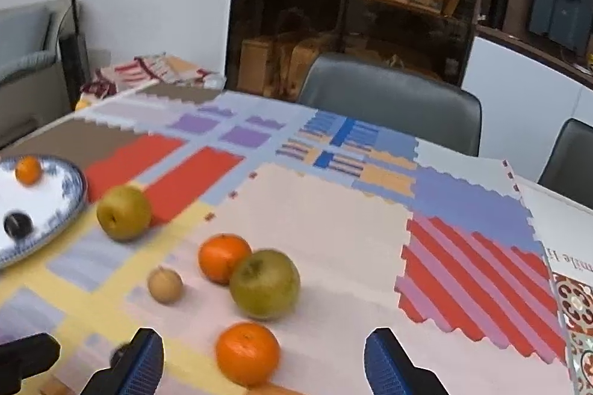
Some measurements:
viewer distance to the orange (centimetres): 21.0
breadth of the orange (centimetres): 4.1
